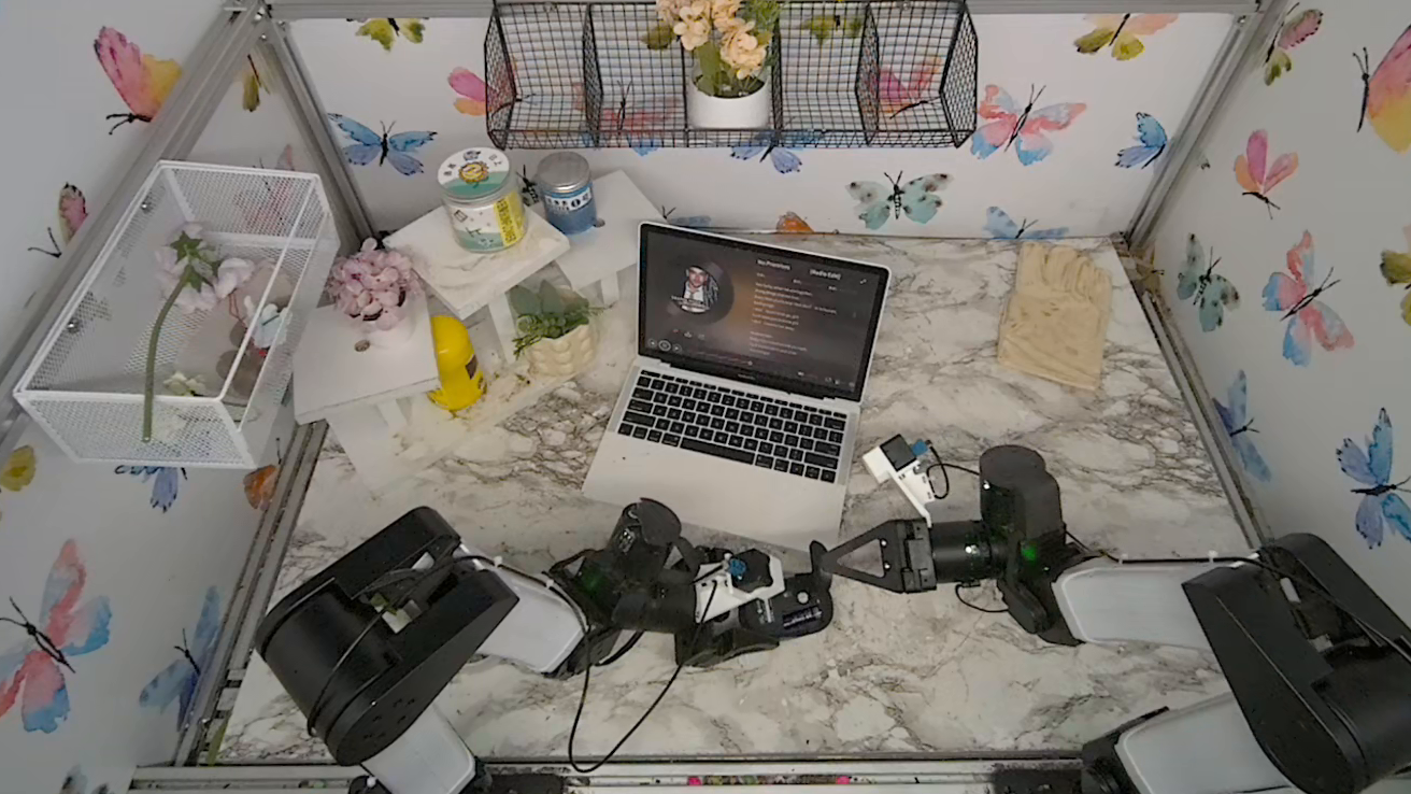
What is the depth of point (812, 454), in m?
0.994
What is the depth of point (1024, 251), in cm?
121.1
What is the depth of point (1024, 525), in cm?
70.9
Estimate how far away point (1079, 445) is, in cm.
101.2
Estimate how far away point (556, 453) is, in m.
1.003
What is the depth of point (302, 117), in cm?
106.2
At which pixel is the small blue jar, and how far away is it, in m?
(565, 176), 0.985 m
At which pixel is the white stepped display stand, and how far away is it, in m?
(339, 372), 1.025 m
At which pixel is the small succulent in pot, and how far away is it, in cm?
(556, 340), 98.7 cm
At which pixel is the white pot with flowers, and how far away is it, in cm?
(726, 30), 82.6 cm
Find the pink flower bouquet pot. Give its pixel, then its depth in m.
(373, 284), 0.826 m
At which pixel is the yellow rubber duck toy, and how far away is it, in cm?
(456, 390), 98.2 cm
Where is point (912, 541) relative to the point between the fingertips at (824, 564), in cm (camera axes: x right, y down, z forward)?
7.4, -3.5, -4.8
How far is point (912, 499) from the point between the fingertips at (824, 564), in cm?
10.7
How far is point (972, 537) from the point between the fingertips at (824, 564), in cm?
14.3
